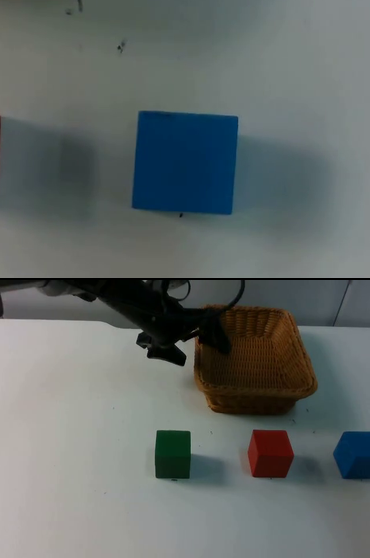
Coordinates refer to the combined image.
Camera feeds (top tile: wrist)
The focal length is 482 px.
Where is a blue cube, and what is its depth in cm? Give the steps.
Pixel: (186, 162)
Edges: (135, 160), (235, 168)
Span in the image = √((235 − 135)² + (168 − 160)²) = 100 px
Physical span ≈ 4.9 cm
Depth = focal length × physical span / span in the image = 482 × 4.9 / 100 = 23.6 cm
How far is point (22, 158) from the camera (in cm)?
29.3
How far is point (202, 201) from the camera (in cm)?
23.8
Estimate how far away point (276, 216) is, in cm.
28.9
